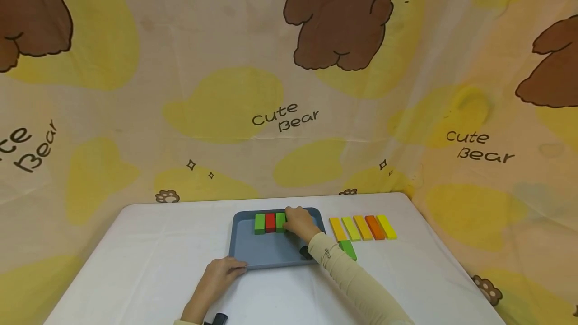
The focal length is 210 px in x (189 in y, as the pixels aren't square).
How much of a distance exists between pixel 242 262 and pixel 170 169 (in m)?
0.372

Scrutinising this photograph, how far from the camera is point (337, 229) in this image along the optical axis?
0.669 metres

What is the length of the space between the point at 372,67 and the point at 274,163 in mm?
398

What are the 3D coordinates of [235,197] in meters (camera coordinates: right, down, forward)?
(-0.201, 0.138, 0.754)

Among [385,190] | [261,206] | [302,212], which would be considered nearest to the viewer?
[302,212]

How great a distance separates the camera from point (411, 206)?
2.551ft

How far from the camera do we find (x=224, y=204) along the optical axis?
0.754m

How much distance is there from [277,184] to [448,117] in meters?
0.569

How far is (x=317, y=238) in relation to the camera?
49.5 cm

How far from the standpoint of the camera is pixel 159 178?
0.663m

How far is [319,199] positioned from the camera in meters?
0.804

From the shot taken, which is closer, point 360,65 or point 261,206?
point 360,65

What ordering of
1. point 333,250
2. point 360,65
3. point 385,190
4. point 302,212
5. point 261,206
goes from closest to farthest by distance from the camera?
point 333,250, point 360,65, point 302,212, point 261,206, point 385,190

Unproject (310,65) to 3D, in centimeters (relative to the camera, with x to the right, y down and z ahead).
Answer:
(4.3, -25.4, 50.6)

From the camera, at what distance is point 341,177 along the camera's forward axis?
0.754 m

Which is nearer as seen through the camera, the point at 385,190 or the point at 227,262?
the point at 227,262

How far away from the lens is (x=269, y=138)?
0.618m

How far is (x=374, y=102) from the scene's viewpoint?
59.7 cm

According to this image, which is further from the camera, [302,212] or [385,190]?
[385,190]

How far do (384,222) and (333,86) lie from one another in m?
0.501

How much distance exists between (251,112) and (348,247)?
1.610 ft

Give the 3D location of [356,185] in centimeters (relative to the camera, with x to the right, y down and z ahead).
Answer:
(23.8, 9.5, 78.9)

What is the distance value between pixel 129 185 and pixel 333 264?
63.5 centimetres
